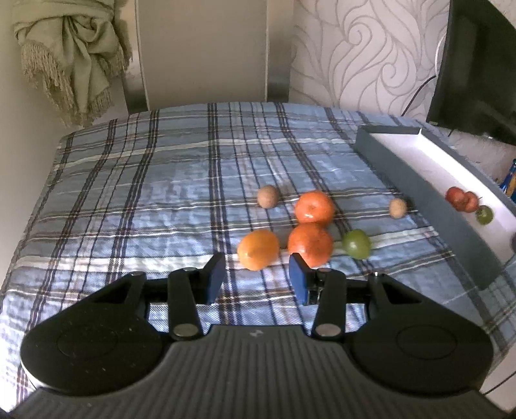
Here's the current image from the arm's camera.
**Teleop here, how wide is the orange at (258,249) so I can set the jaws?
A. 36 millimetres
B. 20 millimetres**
A

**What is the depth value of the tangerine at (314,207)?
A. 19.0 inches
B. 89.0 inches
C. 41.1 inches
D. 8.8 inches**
D

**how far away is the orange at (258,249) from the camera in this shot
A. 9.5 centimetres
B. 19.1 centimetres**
B

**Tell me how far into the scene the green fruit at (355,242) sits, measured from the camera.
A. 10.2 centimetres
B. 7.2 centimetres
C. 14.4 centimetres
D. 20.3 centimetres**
D

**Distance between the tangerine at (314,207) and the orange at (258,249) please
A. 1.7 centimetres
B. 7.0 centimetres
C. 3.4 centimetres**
B

